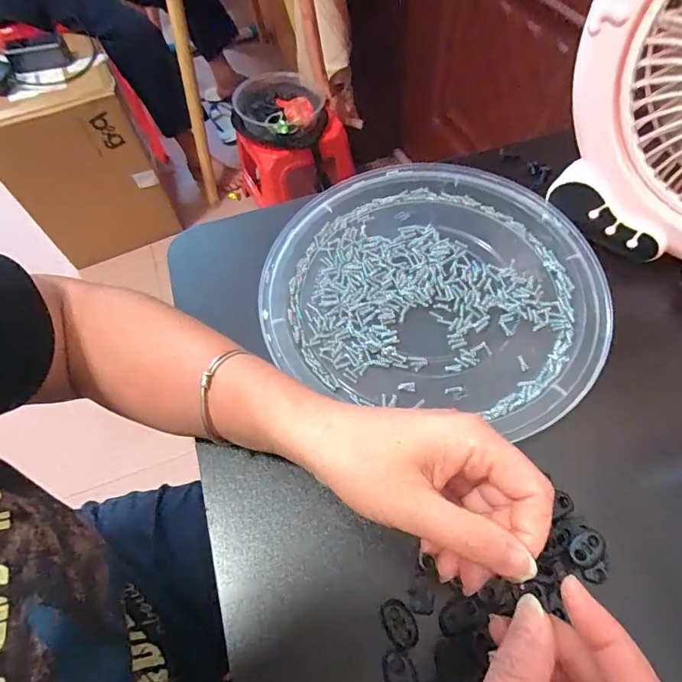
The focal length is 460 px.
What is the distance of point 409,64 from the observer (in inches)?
53.37

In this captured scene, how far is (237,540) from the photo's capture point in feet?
1.163

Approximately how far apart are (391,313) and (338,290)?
0.145 ft

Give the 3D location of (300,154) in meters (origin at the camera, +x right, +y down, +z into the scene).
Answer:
(-0.108, -0.496, 1.218)

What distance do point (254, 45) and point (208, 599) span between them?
234.8 cm

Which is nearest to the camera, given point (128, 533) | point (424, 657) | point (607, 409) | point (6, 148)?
point (424, 657)

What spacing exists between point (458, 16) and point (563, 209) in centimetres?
111.4

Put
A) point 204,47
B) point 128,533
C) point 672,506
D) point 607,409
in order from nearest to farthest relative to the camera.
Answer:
point 672,506 < point 607,409 < point 128,533 < point 204,47

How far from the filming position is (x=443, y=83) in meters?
1.346

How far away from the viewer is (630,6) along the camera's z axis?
10.73 inches

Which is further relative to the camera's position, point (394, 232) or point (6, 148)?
point (6, 148)

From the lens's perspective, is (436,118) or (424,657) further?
(436,118)

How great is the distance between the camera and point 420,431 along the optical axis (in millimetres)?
204

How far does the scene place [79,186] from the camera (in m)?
1.338

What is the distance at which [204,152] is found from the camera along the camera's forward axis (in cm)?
160.8

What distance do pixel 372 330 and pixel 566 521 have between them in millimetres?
164

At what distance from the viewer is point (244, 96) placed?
1.373 m

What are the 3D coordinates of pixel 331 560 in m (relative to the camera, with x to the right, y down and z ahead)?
(-0.007, 0.169, 0.354)

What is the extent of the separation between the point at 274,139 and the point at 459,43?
22.09 inches

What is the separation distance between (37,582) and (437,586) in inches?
7.51

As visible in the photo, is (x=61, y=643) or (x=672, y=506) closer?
(x=61, y=643)

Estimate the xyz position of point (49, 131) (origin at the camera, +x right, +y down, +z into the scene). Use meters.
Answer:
(-0.765, -0.549, 1.205)

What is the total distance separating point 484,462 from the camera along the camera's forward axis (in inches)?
7.86
